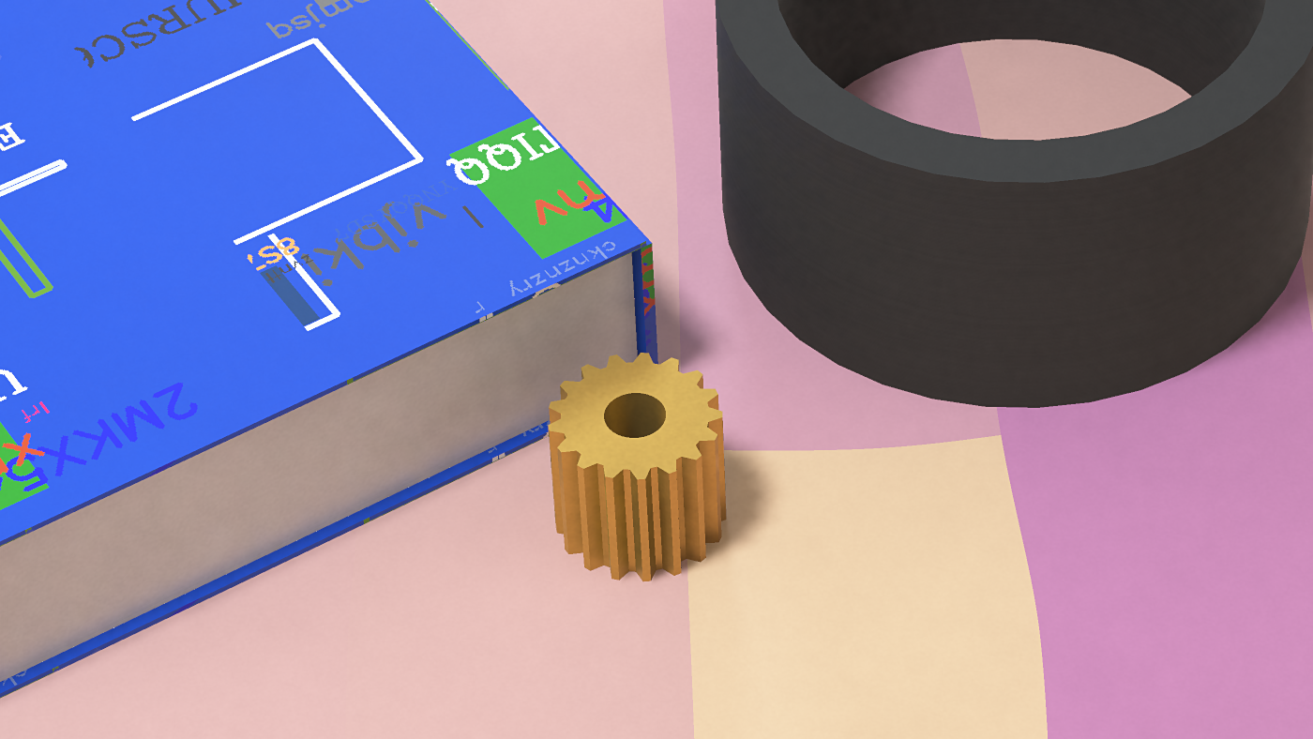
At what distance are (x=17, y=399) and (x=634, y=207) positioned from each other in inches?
4.64

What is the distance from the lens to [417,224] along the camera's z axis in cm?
71.3

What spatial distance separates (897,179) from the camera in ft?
2.287

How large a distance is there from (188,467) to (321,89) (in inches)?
3.05

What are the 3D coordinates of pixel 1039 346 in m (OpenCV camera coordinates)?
(0.058, -0.004, 0.716)

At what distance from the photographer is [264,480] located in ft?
2.289

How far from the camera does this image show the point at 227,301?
70.3 cm

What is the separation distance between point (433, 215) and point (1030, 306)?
0.091 meters

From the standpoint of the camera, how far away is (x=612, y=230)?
27.98 inches

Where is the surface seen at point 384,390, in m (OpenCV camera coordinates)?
(-0.041, 0.003, 0.700)

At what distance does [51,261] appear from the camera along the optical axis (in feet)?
2.331

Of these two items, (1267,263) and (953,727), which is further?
(1267,263)

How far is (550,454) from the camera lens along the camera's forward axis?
0.722m

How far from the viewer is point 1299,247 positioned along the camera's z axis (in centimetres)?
74.3

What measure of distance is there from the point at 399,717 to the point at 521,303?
65 millimetres

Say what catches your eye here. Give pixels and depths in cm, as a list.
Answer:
- gear (638, 466): 68.9 cm

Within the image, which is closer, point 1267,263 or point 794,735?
point 794,735
